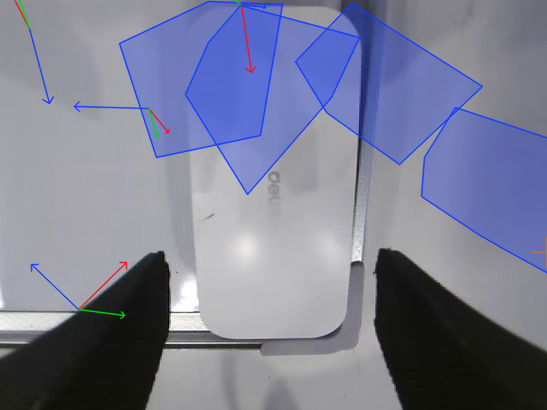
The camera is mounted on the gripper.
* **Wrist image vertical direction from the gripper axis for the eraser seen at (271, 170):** up
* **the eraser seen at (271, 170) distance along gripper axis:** 4.2cm
